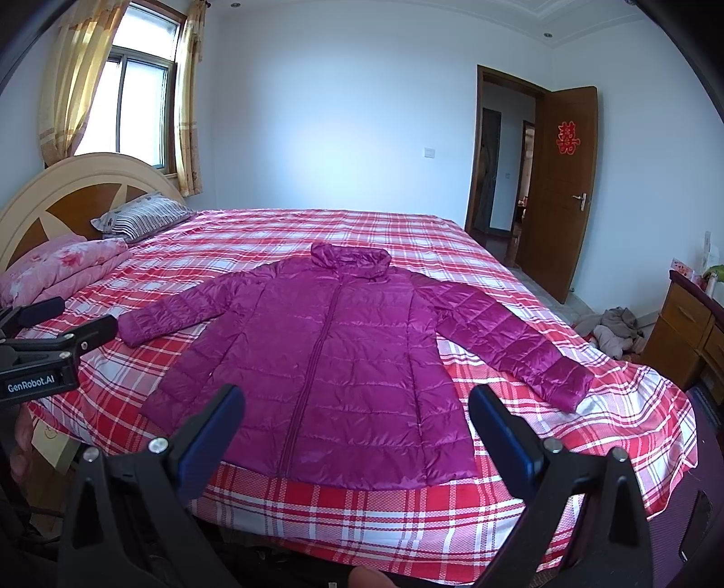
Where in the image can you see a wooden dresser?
(683, 329)

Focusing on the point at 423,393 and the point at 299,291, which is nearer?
the point at 423,393

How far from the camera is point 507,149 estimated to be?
129.88 inches

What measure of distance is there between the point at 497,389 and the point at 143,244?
1.415 m

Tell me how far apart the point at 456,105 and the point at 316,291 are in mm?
2454

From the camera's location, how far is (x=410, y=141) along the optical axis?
2130mm

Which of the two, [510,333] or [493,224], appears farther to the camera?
[493,224]

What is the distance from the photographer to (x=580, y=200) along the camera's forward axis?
1.581 meters

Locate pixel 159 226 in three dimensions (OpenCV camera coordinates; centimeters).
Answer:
(-104.8, -43.8, 117.2)

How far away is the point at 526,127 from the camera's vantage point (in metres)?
3.038

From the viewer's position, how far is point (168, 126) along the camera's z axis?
1.450m

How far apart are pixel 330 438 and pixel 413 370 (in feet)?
0.534

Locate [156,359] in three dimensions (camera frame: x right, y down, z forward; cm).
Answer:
(-35.2, 9.2, 39.5)

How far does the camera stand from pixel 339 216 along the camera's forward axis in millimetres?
1409

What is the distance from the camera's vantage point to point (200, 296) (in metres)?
0.564

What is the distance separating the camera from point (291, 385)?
1.182ft

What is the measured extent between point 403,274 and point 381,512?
55.1 centimetres

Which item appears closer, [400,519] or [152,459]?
[152,459]
